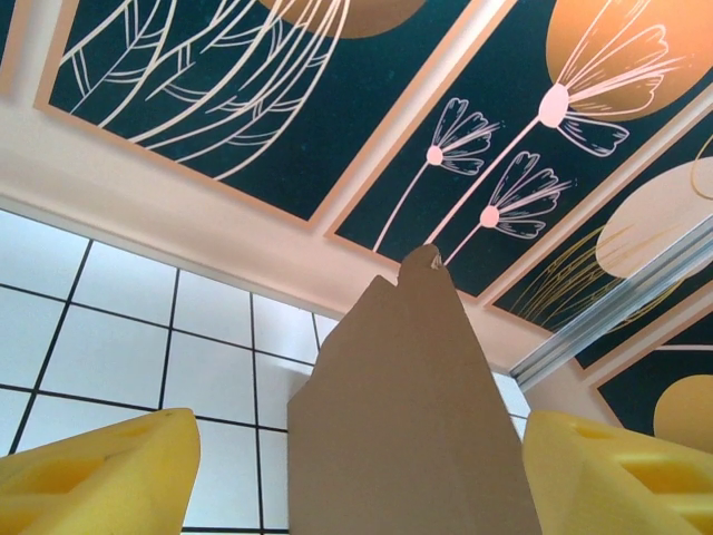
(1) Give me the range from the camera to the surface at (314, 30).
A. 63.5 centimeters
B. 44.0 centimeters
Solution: B.
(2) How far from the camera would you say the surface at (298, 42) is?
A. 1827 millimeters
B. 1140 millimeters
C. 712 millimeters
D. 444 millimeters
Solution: D.
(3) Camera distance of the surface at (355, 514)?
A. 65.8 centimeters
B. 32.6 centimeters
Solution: B.
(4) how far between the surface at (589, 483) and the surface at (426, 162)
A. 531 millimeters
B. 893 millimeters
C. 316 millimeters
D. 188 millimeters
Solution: A.
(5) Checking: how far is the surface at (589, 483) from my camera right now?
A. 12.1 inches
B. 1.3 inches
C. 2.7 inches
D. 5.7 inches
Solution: C.
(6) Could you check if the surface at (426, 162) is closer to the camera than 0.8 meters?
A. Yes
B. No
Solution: A.
